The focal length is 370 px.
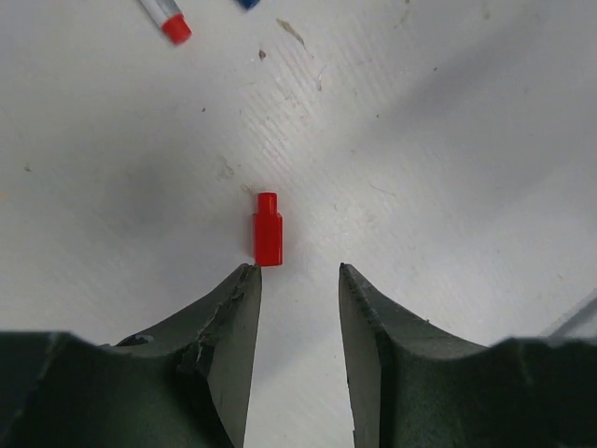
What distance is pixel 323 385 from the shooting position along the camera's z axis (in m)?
0.207

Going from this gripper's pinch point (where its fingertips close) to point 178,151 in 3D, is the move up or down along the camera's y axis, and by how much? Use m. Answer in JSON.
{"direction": "up", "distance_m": 0.052}

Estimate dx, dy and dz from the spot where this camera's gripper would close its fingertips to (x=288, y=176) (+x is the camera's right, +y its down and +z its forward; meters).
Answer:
(-0.005, -0.042, 0.026)

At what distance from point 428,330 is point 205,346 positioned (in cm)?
4.8

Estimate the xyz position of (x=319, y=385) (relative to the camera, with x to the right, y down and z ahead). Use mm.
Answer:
(12, 90, 207)

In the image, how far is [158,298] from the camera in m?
0.176

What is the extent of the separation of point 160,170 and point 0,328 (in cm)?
10.3

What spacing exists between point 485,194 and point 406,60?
85mm

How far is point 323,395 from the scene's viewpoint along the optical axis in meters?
0.209

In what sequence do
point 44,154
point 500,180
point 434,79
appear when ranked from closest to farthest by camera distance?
point 44,154 → point 434,79 → point 500,180

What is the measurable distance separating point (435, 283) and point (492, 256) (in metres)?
0.038

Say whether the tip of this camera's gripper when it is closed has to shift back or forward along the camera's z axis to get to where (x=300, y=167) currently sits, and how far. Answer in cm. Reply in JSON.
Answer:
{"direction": "forward", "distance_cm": 2.6}

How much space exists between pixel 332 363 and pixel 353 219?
83mm

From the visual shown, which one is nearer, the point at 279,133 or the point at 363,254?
the point at 279,133

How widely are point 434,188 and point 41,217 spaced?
0.187 meters

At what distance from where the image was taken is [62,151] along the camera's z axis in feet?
0.500

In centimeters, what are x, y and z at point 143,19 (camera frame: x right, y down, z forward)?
(-6.3, -8.5, 14.7)

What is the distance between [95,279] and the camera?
0.168 meters

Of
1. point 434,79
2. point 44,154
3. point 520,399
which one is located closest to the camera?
point 520,399

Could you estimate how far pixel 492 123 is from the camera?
0.626ft

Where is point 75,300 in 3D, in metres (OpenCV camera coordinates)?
(-0.104, 0.034, 0.168)

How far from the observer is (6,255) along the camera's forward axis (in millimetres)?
157

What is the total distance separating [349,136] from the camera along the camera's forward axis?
17.6 cm

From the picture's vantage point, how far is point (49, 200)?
0.511 ft

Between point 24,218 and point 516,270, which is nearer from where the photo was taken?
point 24,218

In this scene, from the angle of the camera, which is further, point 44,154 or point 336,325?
point 336,325

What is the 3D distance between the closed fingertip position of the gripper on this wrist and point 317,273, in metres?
0.042
